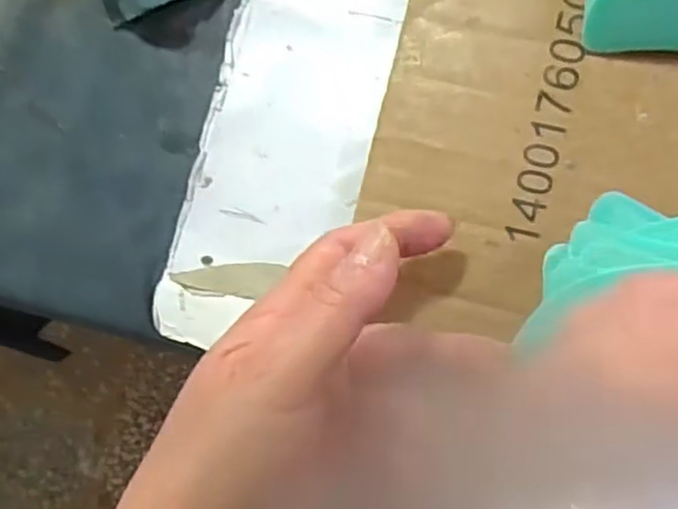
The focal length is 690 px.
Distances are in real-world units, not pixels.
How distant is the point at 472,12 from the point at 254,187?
0.392ft

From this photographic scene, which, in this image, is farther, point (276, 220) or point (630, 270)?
point (276, 220)

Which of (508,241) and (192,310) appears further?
(192,310)

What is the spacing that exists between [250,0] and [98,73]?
77 millimetres

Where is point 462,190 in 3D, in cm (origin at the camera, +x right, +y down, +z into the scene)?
(5.3, -2.6, 28.8)

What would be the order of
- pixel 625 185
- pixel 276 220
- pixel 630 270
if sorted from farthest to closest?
pixel 276 220 > pixel 625 185 > pixel 630 270

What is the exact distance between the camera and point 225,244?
0.319 m

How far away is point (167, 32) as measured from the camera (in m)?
0.336

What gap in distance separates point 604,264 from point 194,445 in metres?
0.159

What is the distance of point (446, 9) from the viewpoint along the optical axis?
0.994 feet

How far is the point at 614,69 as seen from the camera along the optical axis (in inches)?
11.05

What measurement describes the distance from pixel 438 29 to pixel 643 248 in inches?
4.99

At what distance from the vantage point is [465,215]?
0.936 ft

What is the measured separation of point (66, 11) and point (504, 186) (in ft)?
0.706

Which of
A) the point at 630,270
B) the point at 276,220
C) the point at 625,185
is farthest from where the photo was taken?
the point at 276,220

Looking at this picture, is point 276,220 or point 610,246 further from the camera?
point 276,220

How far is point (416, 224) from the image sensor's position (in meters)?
0.261

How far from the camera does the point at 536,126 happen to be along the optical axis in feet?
0.937

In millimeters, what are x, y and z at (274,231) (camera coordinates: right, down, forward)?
(-27, -8, 314)

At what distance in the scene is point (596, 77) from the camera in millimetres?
282

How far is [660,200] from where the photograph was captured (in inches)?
10.66

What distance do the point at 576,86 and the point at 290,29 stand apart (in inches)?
5.10

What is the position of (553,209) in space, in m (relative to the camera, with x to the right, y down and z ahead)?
(0.089, -0.018, 0.279)
